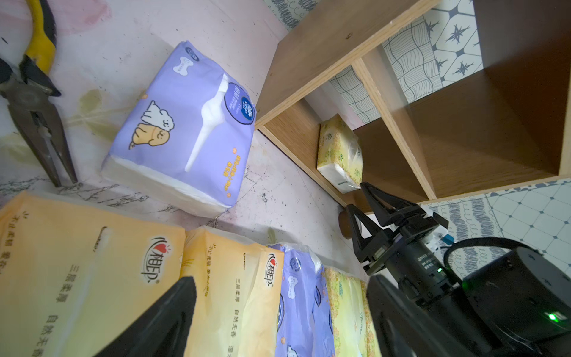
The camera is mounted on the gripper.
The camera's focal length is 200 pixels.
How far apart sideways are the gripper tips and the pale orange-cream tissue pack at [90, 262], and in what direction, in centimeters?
11 cm left or so.

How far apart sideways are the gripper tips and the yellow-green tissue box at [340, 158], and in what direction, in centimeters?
11 cm right or so.

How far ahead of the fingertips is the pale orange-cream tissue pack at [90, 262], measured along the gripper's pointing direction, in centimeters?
Roughly 2 cm.

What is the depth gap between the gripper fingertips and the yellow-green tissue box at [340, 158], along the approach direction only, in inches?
11 in along the approach axis.

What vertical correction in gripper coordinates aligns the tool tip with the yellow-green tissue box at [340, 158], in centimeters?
It's 5 cm down in the gripper's frame.

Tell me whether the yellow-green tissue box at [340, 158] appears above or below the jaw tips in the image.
In the image, the yellow-green tissue box at [340, 158] is above the jaw tips.

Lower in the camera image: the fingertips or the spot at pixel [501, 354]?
In the camera image, the spot at pixel [501, 354] appears lower than the fingertips.

